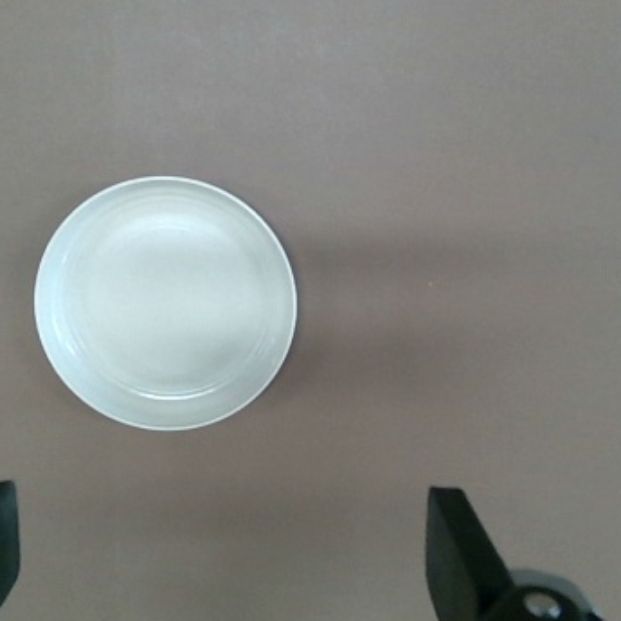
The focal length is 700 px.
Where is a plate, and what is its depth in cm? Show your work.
Location: (164, 290)
Edges: (35, 303), (296, 303)
Size in pixels = 296 - 35 = 261 px
Real size: about 19.8 cm
Depth = focal length * real size / size in pixels = 700 * 19.8 / 261 = 53.1 cm
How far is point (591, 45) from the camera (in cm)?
52.1
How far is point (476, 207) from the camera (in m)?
0.540
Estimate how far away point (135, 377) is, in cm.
55.7
